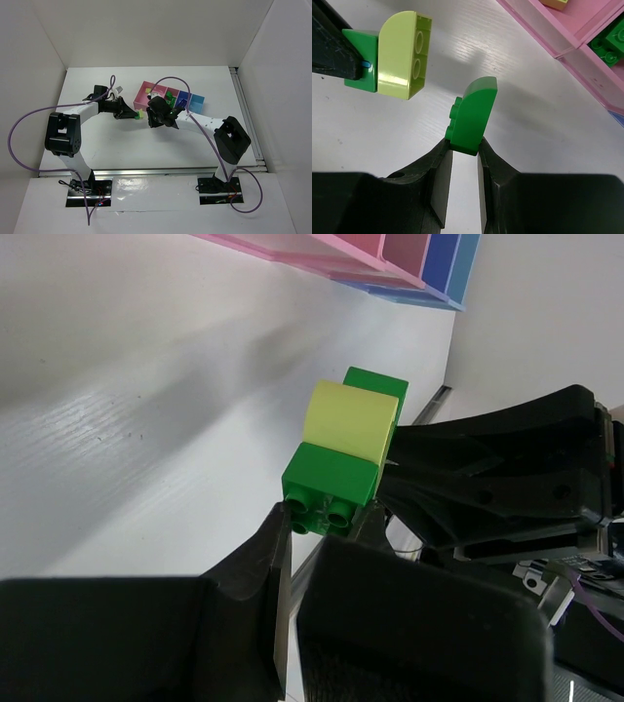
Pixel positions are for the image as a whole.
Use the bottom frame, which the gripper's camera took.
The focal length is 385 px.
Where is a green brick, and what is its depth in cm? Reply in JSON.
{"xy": [326, 478], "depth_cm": 13.8}
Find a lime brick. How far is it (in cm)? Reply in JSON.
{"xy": [351, 420], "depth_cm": 14.2}
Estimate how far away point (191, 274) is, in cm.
18.9
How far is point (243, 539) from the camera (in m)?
0.303
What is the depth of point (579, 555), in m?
0.175
